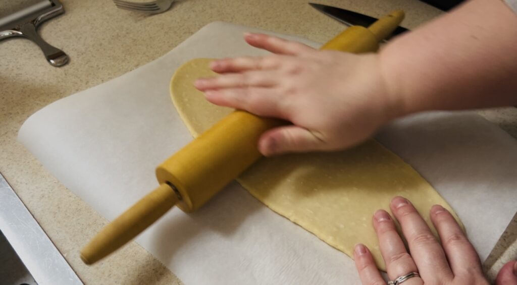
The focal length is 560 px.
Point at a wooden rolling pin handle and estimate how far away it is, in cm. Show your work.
Location: (130, 224)
Opposite edges: (83, 260), (174, 191)
Size in pixels = √((174 - 83)² + (260 - 191)²) = 114 px
Real size ≈ 8.7 cm
Distance from the camera = focal length · real size / size in pixels = 560 · 8.7 / 114 = 42.7 cm
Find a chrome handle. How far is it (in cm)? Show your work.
Location: (44, 46)
Opposite edges: (21, 25), (65, 64)
Size in pixels = √((65 - 21)² + (64 - 25)²) = 59 px
Real size ≈ 6.6 cm
Distance from the camera = focal length · real size / size in pixels = 560 · 6.6 / 59 = 62.6 cm
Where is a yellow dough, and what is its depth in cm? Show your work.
Location: (317, 178)
Opposite edges: (172, 100), (433, 229)
Size in pixels = √((433 - 172)² + (229 - 100)²) = 291 px
Real size ≈ 25.3 cm
Distance from the camera = focal length · real size / size in pixels = 560 · 25.3 / 291 = 48.7 cm
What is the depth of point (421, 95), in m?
0.439
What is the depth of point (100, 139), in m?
0.513
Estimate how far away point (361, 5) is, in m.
0.722
